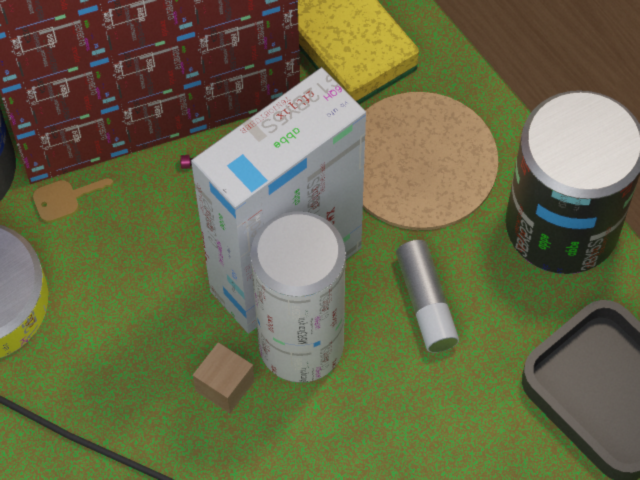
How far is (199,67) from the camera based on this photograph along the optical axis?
107.6 centimetres

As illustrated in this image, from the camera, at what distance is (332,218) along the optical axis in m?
1.033

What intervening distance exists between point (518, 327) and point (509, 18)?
1.131m

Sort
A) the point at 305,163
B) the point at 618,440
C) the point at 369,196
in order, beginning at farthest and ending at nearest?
the point at 369,196 > the point at 618,440 > the point at 305,163

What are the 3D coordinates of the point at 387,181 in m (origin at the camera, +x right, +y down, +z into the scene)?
(0.044, -0.038, 1.122)

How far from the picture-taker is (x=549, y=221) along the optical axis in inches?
40.77

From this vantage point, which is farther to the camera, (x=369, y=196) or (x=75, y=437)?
(x=369, y=196)

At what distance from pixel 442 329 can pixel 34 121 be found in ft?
0.932

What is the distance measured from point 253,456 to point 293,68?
25.6 cm

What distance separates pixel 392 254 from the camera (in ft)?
3.617

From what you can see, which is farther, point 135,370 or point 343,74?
point 343,74

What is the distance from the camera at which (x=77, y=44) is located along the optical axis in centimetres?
101.0

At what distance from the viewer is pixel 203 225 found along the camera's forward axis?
39.53 inches

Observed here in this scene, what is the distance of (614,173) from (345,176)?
158mm

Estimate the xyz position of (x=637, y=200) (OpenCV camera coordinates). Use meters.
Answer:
(0.377, -0.047, 2.034)

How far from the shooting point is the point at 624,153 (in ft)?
3.310

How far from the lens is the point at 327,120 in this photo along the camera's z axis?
3.117ft

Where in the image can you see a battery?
(427, 296)

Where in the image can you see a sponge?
[355, 44]
